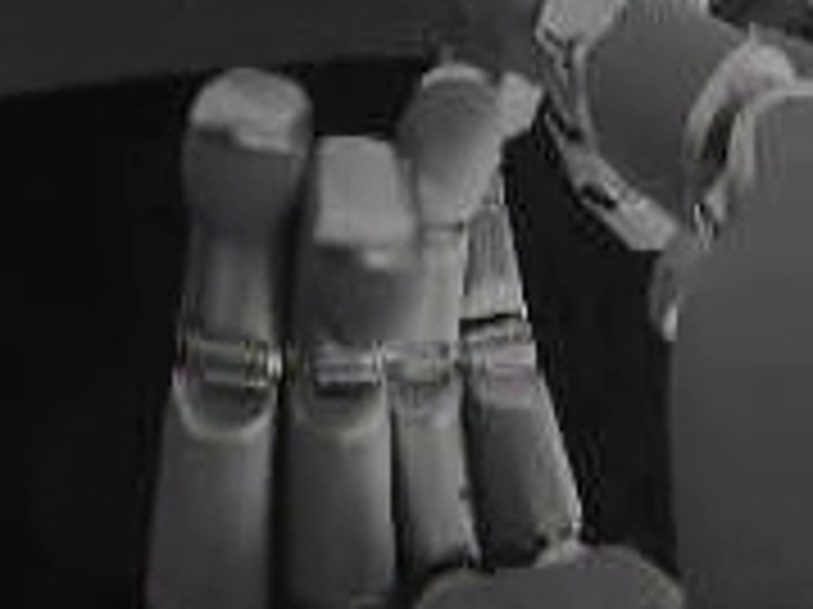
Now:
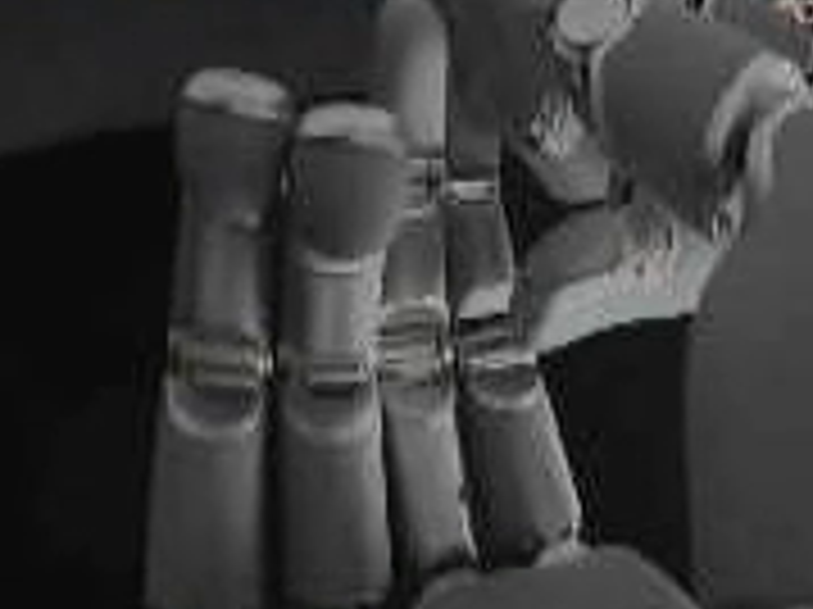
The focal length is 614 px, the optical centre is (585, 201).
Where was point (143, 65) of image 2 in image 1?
[230, 8]
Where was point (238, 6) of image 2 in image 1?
out of view
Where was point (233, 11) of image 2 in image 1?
out of view
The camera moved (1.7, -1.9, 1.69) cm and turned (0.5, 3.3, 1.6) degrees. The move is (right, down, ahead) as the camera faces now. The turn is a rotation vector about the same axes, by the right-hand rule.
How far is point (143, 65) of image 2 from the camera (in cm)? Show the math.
Match in image 1: (230, 8)
Lens distortion: too large to triangulate
Estimated depth: about 25.8 cm
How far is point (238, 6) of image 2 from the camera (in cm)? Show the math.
Match in image 1: out of view, so can't triangulate
Estimated depth: about 27.4 cm
